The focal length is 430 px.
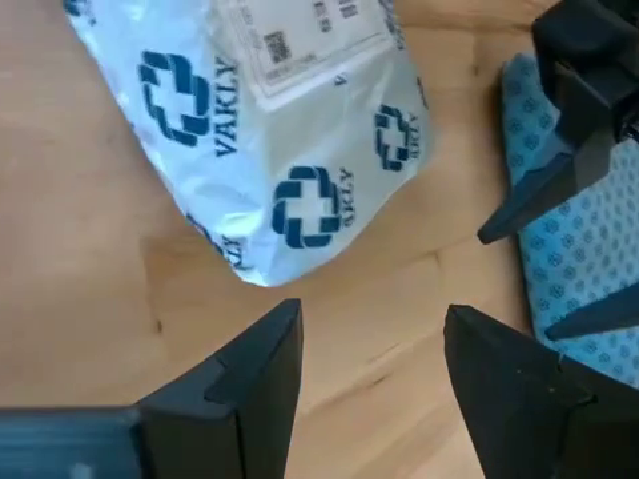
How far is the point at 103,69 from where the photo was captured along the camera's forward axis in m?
0.12

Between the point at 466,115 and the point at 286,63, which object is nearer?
the point at 286,63

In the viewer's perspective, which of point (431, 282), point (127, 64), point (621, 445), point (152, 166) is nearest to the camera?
point (621, 445)

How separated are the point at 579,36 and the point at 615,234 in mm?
172

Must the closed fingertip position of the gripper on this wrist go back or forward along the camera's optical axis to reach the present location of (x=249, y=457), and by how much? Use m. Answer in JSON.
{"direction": "back", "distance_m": 0.045}

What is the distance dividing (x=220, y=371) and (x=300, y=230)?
0.177 ft

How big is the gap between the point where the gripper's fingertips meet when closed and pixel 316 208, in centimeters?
3.3

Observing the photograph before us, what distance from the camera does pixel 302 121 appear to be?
4.59 inches

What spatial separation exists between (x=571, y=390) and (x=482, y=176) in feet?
0.63

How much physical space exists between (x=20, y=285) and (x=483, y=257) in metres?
0.21

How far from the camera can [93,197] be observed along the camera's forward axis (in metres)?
0.12

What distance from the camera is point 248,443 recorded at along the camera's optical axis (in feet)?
0.20

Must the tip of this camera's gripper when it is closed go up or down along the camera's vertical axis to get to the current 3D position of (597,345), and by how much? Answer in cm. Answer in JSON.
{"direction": "down", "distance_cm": 5.4}

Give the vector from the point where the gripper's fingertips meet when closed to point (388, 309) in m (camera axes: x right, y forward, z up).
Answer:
(0.017, 0.087, -0.012)

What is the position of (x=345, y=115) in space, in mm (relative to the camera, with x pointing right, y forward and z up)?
(8, 128, 37)

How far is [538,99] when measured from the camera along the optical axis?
252 millimetres

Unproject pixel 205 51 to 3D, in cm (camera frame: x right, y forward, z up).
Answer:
(-2.6, 10.0, 4.3)

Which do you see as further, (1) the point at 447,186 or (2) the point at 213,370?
(1) the point at 447,186

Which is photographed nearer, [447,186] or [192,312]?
[192,312]

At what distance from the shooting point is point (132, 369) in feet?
0.43

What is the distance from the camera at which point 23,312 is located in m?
0.12

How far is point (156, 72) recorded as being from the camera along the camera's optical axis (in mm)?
103

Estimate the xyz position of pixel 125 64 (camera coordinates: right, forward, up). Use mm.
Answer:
(-47, 107, 43)

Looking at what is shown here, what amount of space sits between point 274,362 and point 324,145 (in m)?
0.07

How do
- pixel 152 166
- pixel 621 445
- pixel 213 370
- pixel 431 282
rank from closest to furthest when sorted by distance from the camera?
pixel 621 445 < pixel 213 370 < pixel 152 166 < pixel 431 282

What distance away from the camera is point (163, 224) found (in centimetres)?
13.5

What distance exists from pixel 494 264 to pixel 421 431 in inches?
4.05
